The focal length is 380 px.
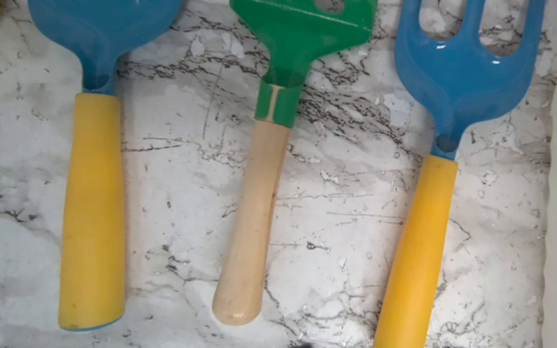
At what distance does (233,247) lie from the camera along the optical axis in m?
0.186

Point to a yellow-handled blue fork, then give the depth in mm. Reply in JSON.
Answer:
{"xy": [449, 114], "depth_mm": 171}

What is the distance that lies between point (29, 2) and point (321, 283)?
0.622 feet

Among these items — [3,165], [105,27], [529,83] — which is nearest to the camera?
[529,83]

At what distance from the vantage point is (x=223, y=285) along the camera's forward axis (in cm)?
18.6

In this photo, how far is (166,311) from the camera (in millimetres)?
220

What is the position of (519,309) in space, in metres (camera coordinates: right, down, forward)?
(0.132, 0.071, 0.186)

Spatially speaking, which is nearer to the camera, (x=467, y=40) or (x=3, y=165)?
(x=467, y=40)

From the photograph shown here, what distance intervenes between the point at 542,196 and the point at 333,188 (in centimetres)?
11.4

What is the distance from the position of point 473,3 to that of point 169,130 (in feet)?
0.548

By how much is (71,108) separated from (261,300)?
0.429 ft

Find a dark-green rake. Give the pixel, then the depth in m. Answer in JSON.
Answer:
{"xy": [281, 44], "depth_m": 0.188}

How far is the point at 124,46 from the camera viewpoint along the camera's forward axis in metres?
0.200

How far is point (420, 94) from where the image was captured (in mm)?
175

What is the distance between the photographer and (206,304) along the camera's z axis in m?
0.216

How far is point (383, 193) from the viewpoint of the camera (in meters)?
0.194

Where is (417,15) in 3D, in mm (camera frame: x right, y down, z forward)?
(71, -76, 178)

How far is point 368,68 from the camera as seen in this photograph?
0.189 meters

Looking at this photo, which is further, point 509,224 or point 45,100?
point 45,100
